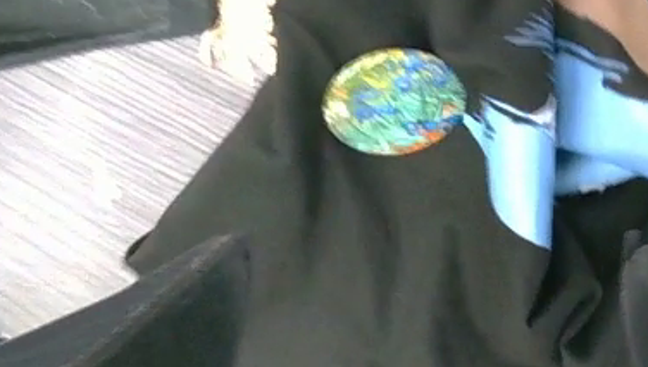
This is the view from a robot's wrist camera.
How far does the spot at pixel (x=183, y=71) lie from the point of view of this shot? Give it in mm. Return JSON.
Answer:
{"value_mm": 339}
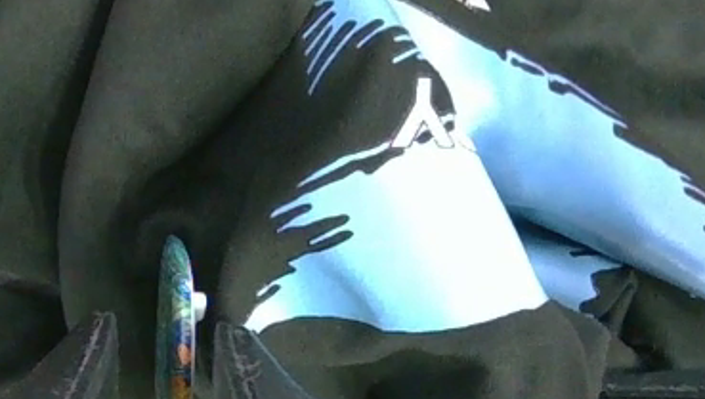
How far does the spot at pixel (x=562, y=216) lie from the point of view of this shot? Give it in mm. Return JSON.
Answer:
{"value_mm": 207}
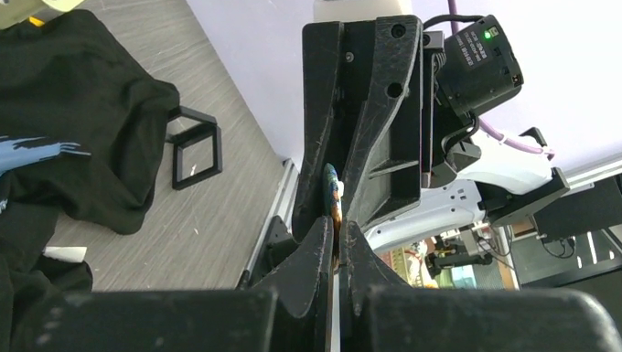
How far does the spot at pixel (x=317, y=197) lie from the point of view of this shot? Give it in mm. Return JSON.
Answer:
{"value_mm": 180}
